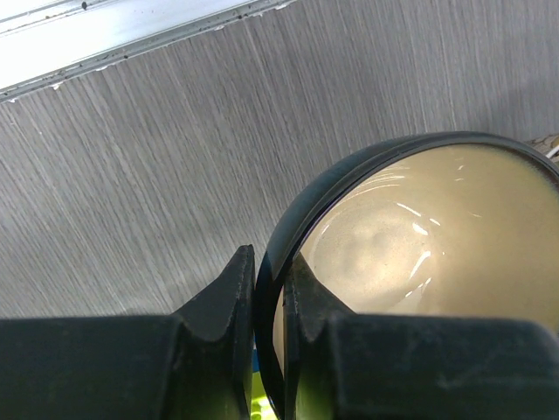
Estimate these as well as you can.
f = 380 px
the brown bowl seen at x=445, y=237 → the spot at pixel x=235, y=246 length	12 cm
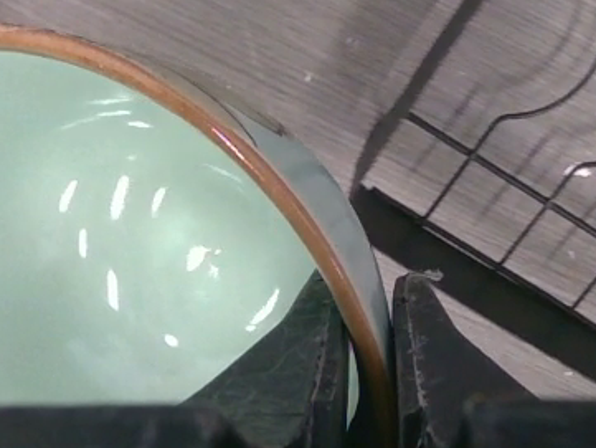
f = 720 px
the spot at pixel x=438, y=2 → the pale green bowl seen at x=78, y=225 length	17 cm
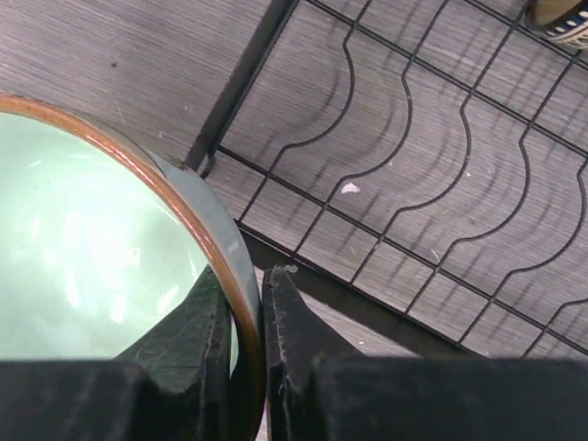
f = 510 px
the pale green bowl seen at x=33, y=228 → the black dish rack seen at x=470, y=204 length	24 cm
